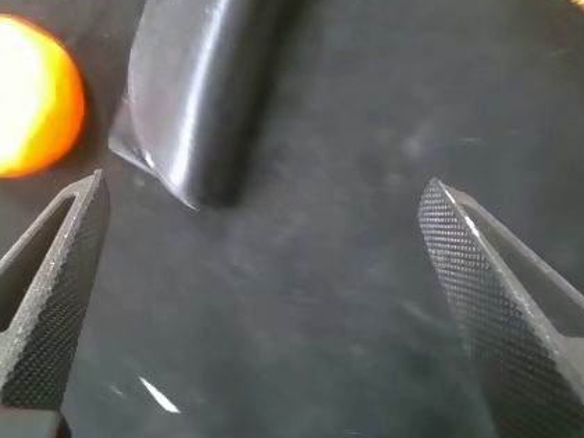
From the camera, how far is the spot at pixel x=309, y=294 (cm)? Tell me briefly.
The depth of the spot at pixel x=309, y=294 is 22.3 centimetres.

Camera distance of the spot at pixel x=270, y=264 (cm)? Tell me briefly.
The spot at pixel x=270, y=264 is at a depth of 22.4 centimetres.

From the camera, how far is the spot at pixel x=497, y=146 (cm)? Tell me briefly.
The camera sees the spot at pixel x=497, y=146 at a depth of 21.0 centimetres.

